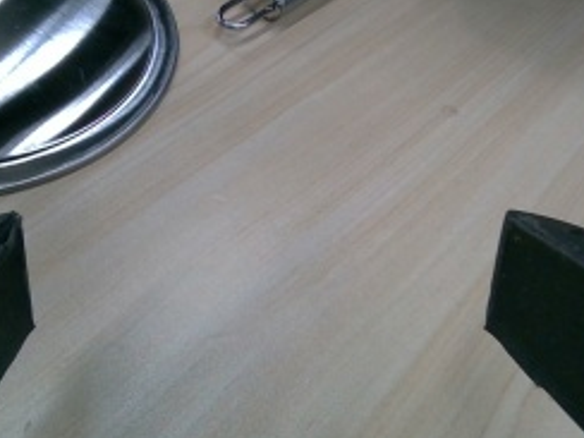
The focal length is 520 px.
Q: Please identify which of the spot at pixel 1,293 and the spot at pixel 518,61 is nearest the camera.
A: the spot at pixel 1,293
Q: Along the viewing direction, how far away is the spot at pixel 230,159 in inches? No need to be exact.
A: 7 inches
Q: What's the camera's distance to the spot at pixel 570,281 in inches? No need to be exact.
A: 3 inches
Q: Taking depth into account, what's the distance between the spot at pixel 475,321 and the spot at pixel 1,293 in inches? No need to be exact.
A: 5 inches
Q: I want to know how far the spot at pixel 475,321 is from the camera. [inches] No need to be exact.
A: 6 inches
Q: How far into the scene is the spot at pixel 582,288, counting from the camera in inches? No need to be exact.
A: 3 inches
Q: how far between the spot at pixel 489,223 and the spot at pixel 230,159
[inches] No need to be exact.
A: 3 inches
